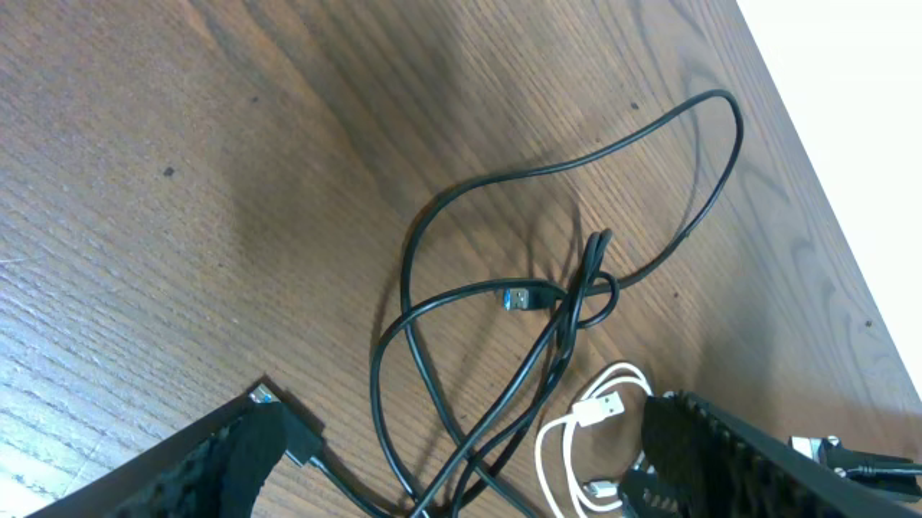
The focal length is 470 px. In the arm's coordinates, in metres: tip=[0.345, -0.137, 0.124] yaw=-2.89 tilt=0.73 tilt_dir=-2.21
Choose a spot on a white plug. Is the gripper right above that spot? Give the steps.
White plug: pixel (594, 409)
Going straight down, the gripper lands at: (288, 329)
Gap right in the image ≈ 0.195 m
Gap up in the image ≈ -0.070 m
Image right, in the arm's axes = (cos(yaw), sin(yaw)) = (cos(-2.89), sin(-2.89)) = (-0.969, -0.249)
Image up, in the arm's axes = (-sin(yaw), cos(yaw)) = (0.249, -0.969)
Move = gap right × image right + gap up × image up = 0.195 × (-0.969, -0.249) + (-0.070) × (0.249, -0.969) = (-0.206, 0.019) m
Goal = tip + move = (0.345, -0.137) + (-0.206, 0.019) = (0.139, -0.118) m
Distance to move = √((-0.206)² + 0.019²) = 0.207 m
Lined up (within 0.02 m)? 0.207 ≥ 0.02, so no
